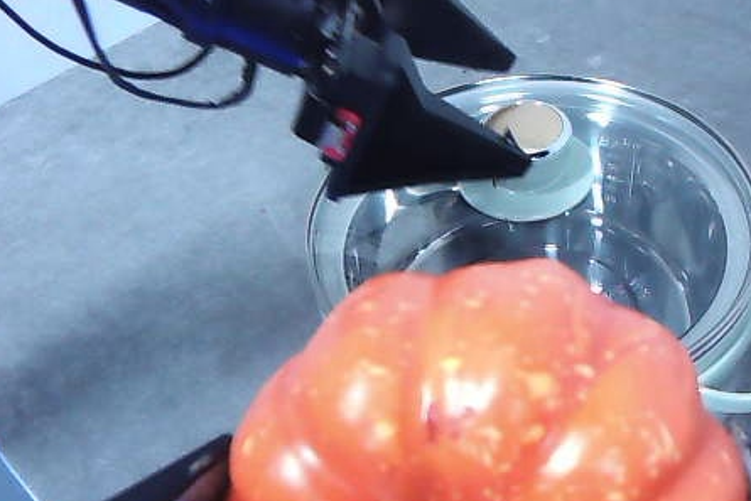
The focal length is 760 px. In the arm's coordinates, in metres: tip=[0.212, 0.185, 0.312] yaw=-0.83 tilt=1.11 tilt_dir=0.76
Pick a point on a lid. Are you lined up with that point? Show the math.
Lid: at (632, 193)
Where the gripper would land if lowered vertically: (478, 454)
Offset right in the image ≈ 0.088 m
Offset up in the image ≈ 0.305 m
Image right, in the arm's axes = (cos(yaw), sin(yaw)) = (cos(-0.83), sin(-0.83)) = (0.675, -0.738)
Image up, in the arm's axes = (-sin(yaw), cos(yaw)) = (0.738, 0.675)
Move = offset right × image right + offset up × image up = 0.088 × (0.675, -0.738) + 0.305 × (0.738, 0.675) = (0.284, 0.141) m
New position = tip + move = (0.212, 0.185) + (0.284, 0.141) = (0.496, 0.326) m
Distance to move = √(0.284² + 0.141²) = 0.317 m
Lined up (within 0.02 m)? 0.317 ≥ 0.02, so no
